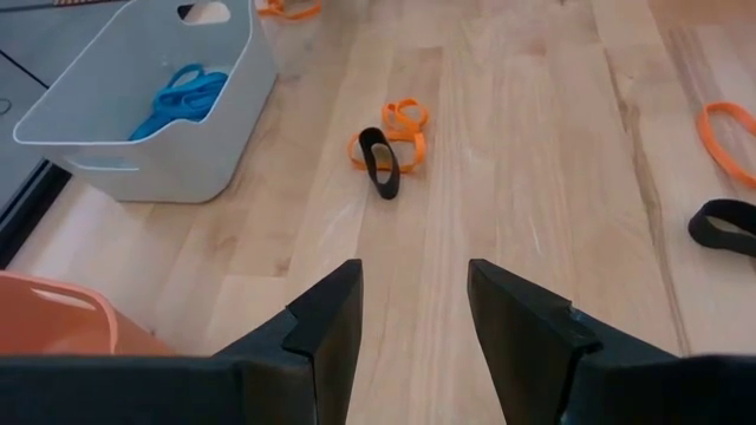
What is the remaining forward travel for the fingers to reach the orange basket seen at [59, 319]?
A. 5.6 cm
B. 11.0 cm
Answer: B. 11.0 cm
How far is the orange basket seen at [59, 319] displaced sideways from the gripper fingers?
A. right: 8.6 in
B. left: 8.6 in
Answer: B. left: 8.6 in
